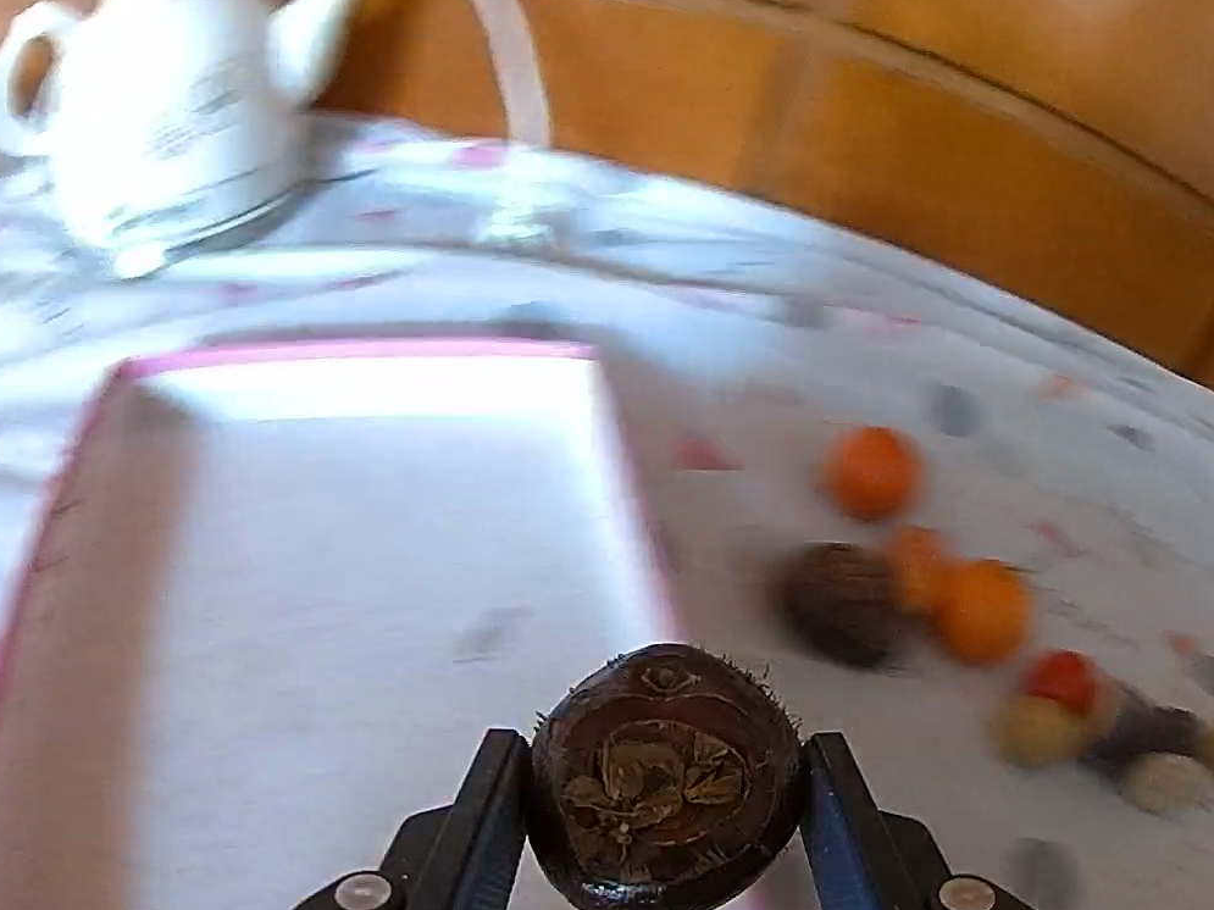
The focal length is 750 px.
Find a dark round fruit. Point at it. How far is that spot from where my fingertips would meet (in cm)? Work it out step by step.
Where the fingertips would meet: at (659, 749), depth ≈ 13.1 cm
Dark round fruit: at (664, 789), depth ≈ 10.3 cm
Forward = object depth - fingertip depth = 10.3 - 13.1 = -2.8 cm
Right of the fingertips ≈ 0.1 cm
Down from the fingertips ≈ -0.1 cm
Distance = sqrt(forward^2 + right^2 + down^2) = sqrt((-2.8)^2 + 0.1^2 + (-0.1)^2) = 2.8 cm
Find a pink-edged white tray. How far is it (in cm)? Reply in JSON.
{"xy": [311, 564], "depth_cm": 21.9}
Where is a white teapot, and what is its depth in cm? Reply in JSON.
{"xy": [168, 128], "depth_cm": 26.7}
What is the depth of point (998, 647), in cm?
25.6
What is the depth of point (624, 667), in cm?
11.8
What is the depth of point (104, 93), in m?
0.242
